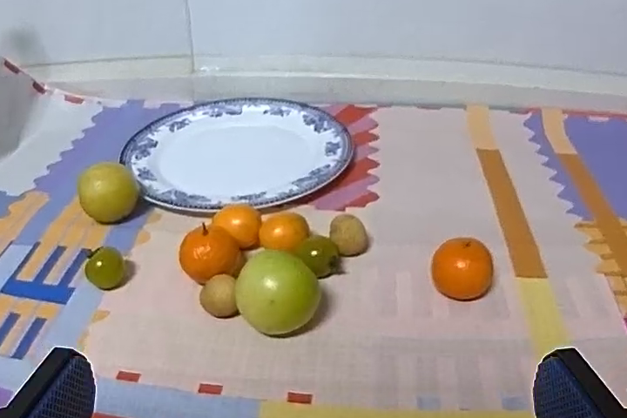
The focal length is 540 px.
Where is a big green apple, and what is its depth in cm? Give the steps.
Location: (277, 292)
Edges: (246, 263), (307, 324)
Span in pixels = √((307 − 246)² + (324 − 263)²) = 86 px
Real span ≈ 5.0 cm
Depth = focal length × real span ÷ span in pixels = 540 × 5.0 ÷ 86 = 31.4 cm
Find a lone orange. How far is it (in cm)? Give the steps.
Location: (461, 268)
Edges: (430, 269), (494, 269)
Span in pixels = 494 − 430 = 64 px
Real span ≈ 4.1 cm
Depth = focal length × real span ÷ span in pixels = 540 × 4.1 ÷ 64 = 34.6 cm
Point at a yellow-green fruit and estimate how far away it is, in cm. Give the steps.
Location: (107, 192)
Edges: (108, 162), (108, 224)
Span in pixels = 224 − 162 = 62 px
Real span ≈ 4.9 cm
Depth = focal length × real span ÷ span in pixels = 540 × 4.9 ÷ 62 = 42.7 cm
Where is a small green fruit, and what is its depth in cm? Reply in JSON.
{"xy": [104, 268], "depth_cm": 34.1}
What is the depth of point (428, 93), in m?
0.57
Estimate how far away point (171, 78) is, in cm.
59.4
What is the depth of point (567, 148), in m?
0.51
